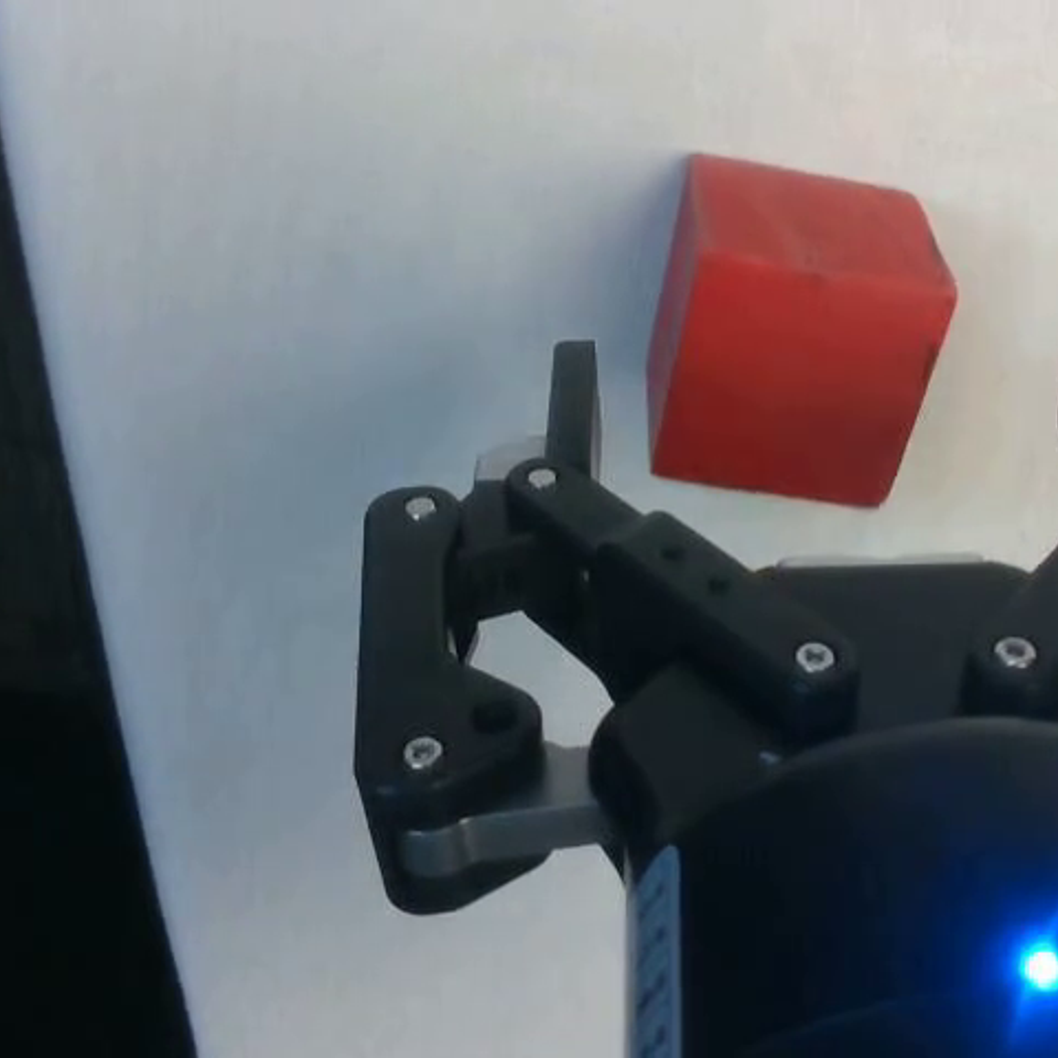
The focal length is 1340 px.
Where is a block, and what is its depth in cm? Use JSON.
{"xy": [807, 298], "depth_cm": 24.4}
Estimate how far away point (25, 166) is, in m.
0.282
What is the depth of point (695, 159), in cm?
27.7
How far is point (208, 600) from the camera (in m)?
0.346
